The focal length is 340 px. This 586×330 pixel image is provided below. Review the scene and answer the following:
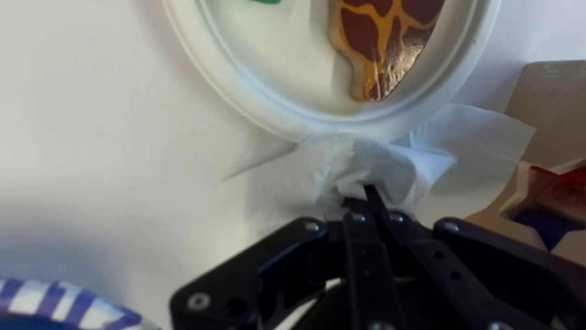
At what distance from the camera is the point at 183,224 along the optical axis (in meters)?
0.151

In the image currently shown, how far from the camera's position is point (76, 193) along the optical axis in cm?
13.3

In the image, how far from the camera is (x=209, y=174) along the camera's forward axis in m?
0.148

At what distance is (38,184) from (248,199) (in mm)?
82

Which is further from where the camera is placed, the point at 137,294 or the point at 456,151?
the point at 456,151

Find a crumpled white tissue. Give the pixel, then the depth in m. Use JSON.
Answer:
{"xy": [385, 160], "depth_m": 0.153}

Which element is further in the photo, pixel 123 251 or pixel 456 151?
pixel 456 151

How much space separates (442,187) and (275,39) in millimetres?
117

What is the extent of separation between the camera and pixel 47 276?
13.8 centimetres

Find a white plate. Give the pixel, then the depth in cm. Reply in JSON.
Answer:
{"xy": [238, 98], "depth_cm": 13.1}

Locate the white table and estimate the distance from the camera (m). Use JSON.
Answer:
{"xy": [114, 137], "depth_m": 0.132}

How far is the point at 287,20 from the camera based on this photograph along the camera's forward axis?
14.1 cm

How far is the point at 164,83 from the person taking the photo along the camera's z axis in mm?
133

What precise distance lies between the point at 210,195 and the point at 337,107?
0.233ft

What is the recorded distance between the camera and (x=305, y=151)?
151 mm

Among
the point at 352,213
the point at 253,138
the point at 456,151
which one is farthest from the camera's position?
the point at 456,151

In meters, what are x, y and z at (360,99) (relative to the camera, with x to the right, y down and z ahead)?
(0.030, -0.031, 0.155)

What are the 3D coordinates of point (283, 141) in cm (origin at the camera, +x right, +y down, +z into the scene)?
(-0.6, -1.1, 15.6)

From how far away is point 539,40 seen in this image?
190 mm

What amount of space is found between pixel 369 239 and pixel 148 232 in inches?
3.79
